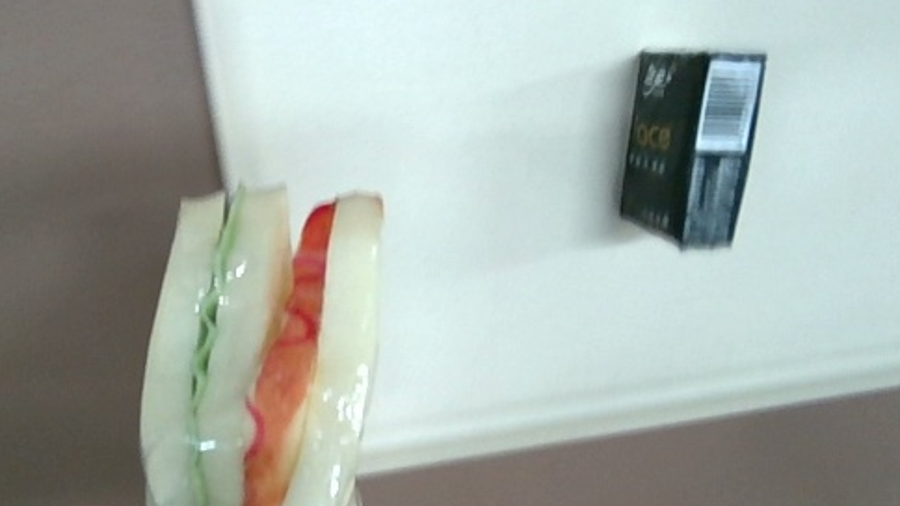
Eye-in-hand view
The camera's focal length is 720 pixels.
* **measured depth of the tray located at [489, 41]:** 0.304 m
* **the box located at [694, 147] width across:** 0.050 m
* **real length of the box located at [694, 147]:** 0.073 m
* **the box located at [694, 147] distance from lens:** 0.274 m
